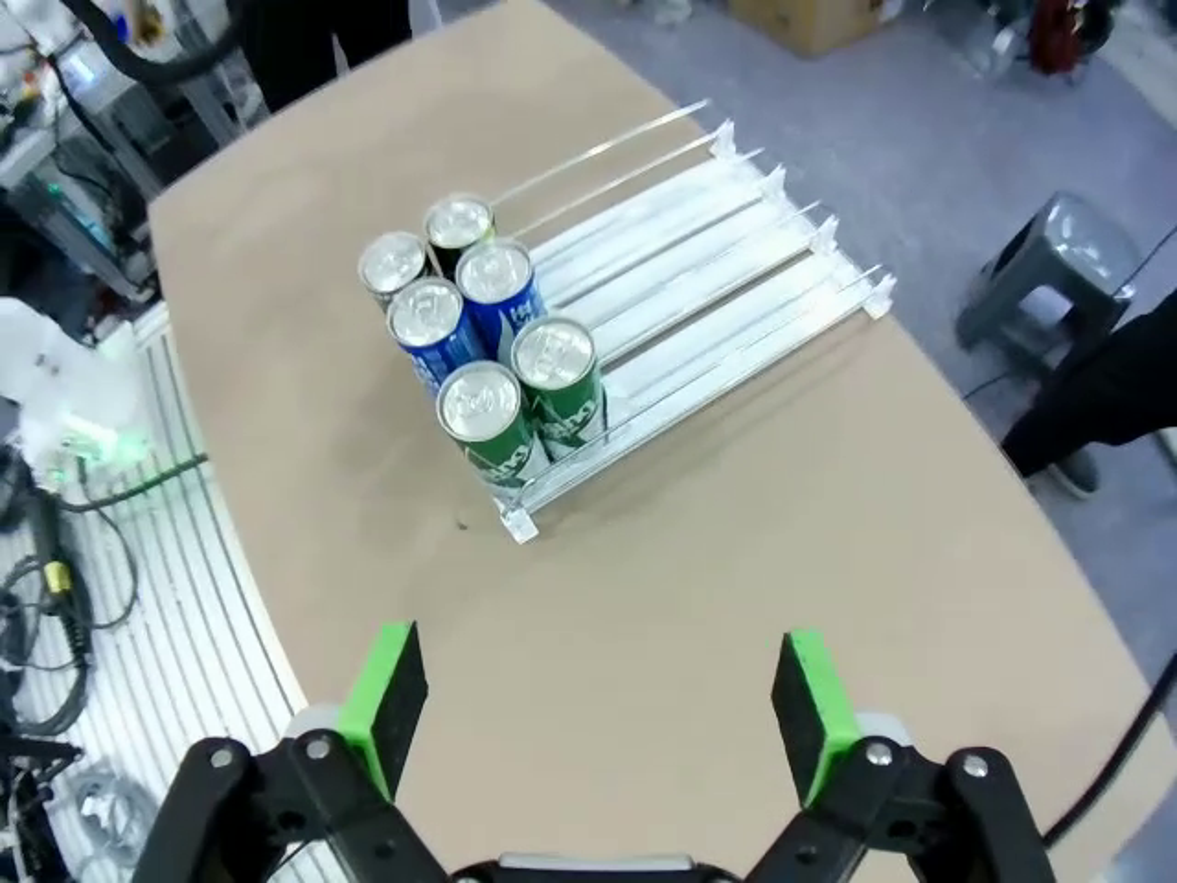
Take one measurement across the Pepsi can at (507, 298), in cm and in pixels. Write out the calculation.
Real span ≈ 4.6 cm
Opposite edges: (472, 314), (536, 286)
Span in pixels = √((536 − 472)² + (314 − 286)²) = 70 px
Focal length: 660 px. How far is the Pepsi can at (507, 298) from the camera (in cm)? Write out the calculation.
Depth = focal length × real span / span in pixels = 660 × 4.6 / 70 = 43.4 cm
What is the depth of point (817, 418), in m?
0.516
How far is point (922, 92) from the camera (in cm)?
179.3
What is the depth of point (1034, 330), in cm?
144.3
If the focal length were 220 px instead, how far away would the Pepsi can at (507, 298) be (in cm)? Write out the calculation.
Depth = focal length × real span / span in pixels = 220 × 4.6 / 70 = 14.5 cm
